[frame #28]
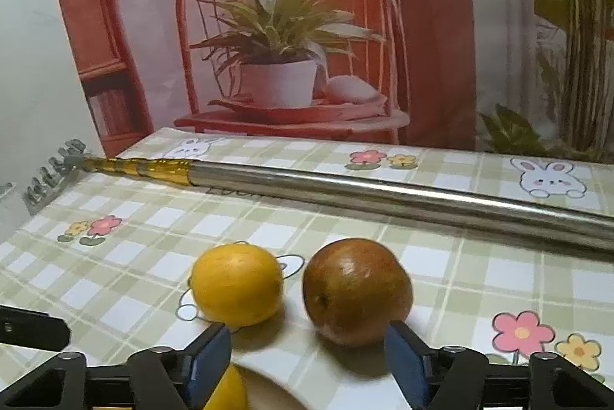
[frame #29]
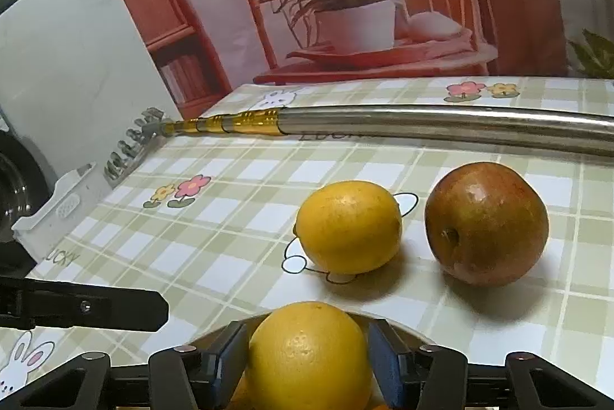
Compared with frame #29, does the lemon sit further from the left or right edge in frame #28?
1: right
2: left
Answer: 1
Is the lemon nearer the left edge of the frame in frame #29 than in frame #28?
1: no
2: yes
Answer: 1
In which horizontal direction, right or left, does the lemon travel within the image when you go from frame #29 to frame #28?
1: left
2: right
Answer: 1
